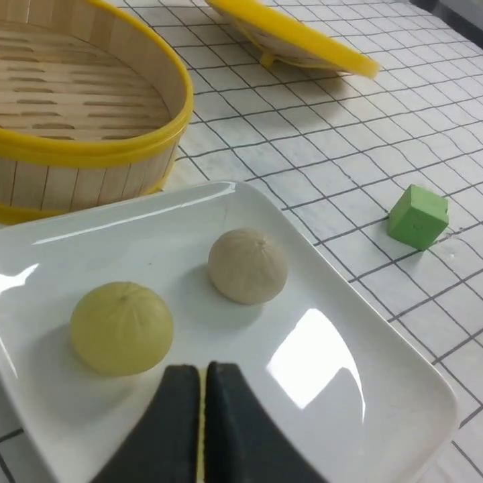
the beige-grey bun at 248,265 / the plate at 47,267 distance: 12.1 centimetres
nearer the camera, the beige-grey bun at 248,265 or the yellow-green bun at 122,327: the yellow-green bun
width (the beige-grey bun at 248,265): 5.1 centimetres
the plate at 47,267 z distance from camera: 36.2 centimetres
